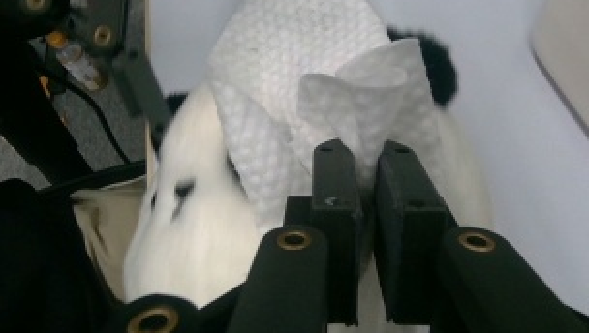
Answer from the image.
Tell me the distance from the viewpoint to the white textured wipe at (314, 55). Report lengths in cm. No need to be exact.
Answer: It's roughly 14 cm from the lens.
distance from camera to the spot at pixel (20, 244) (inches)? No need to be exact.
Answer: Its depth is about 14 in.
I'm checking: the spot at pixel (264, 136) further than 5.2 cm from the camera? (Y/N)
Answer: Y
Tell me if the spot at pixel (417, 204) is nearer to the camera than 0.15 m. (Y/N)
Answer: Y
